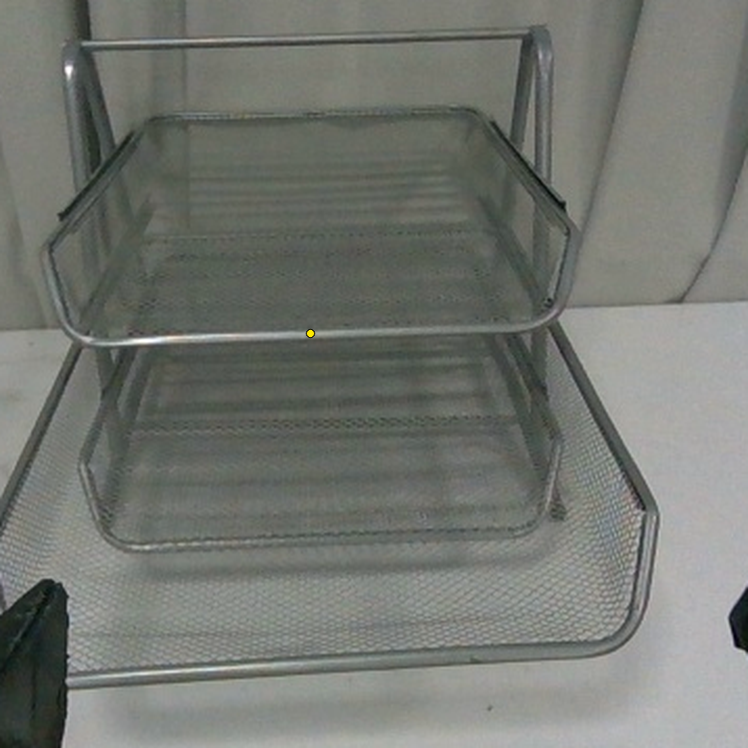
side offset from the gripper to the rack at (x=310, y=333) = Left by 0.8 centimeters
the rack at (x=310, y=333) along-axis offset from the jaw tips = 28.4 centimeters
